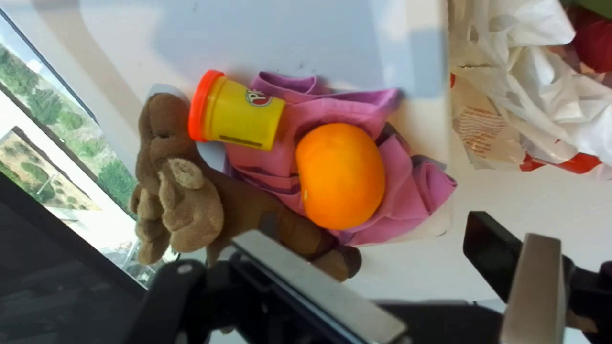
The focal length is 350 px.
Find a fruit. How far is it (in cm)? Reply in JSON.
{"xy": [340, 177], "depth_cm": 22.3}
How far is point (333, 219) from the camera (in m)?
0.233
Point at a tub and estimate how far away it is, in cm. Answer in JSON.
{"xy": [242, 113], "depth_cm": 23.0}
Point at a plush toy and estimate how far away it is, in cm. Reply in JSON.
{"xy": [250, 205], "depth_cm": 26.3}
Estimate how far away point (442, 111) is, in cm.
25.8
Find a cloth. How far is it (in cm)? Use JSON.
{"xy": [334, 108], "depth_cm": 24.6}
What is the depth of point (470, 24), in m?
0.285
